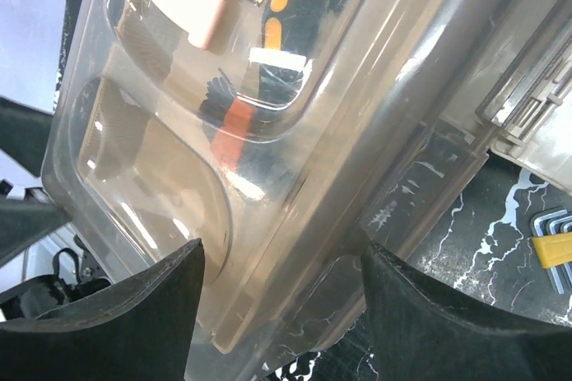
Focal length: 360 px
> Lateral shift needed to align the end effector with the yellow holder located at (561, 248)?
right: 20.2 centimeters
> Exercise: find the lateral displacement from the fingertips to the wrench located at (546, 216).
right: 19.5 centimeters
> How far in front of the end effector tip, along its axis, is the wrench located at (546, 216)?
approx. 7.0 centimeters
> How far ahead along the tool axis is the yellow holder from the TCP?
approx. 4.9 centimeters
